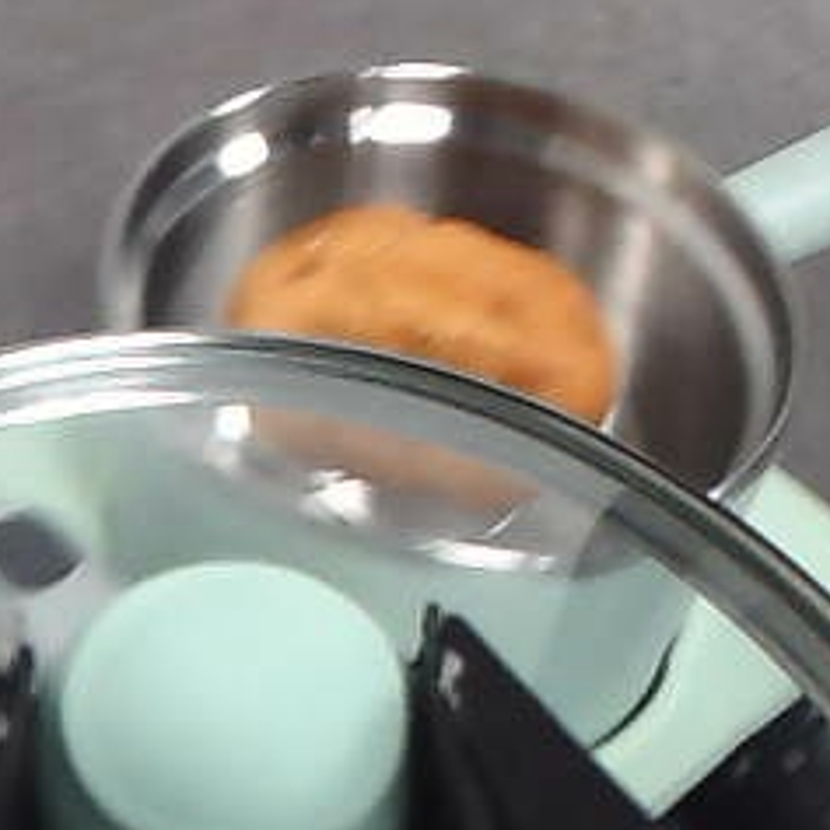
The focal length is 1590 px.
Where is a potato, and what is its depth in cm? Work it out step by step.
Location: (425, 302)
Endpoints: (263, 251), (618, 346)
Apparent span = √((618 − 263)² + (346 − 251)²) = 367 px
True span ≈ 8.6 cm
Distance = focal length × true span ÷ apparent span = 1590 × 8.6 ÷ 367 = 37.3 cm
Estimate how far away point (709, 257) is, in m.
0.391
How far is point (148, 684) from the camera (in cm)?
11.8
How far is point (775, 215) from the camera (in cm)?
42.2
